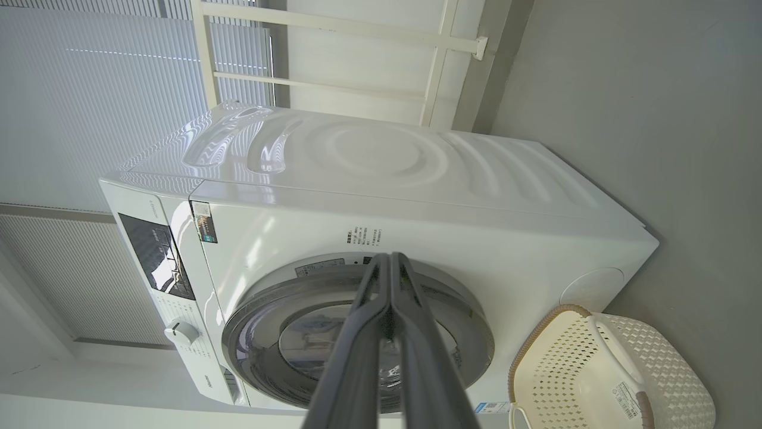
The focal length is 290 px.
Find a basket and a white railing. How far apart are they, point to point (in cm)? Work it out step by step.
Basket: pixel (602, 376), depth ≈ 54.5 cm
White railing: pixel (440, 40), depth ≈ 106.6 cm
Gap across the image ≈ 101.6 cm
Depth gap = 106.6 − 54.5 = 52.1 cm
Total distance = √(gap across the image² + depth gap²) = √(101.6² + 52.1²) = 114.2 cm
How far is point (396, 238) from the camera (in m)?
0.419
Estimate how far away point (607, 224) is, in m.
0.459
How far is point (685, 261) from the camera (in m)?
0.421
